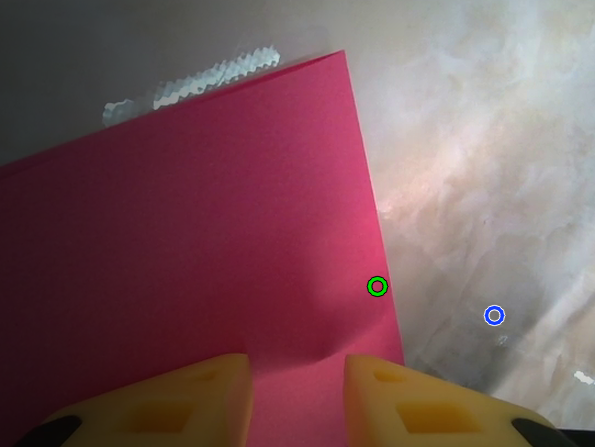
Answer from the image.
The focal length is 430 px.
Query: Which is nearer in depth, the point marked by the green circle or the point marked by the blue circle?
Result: Between the point marked by the green circle and the point marked by the blue circle, the one closer to the camera is the point marked by the green circle.
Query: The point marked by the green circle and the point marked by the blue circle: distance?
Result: The point marked by the blue circle lies at a distance from the point marked by the green circle of about 6.1 centimeters.
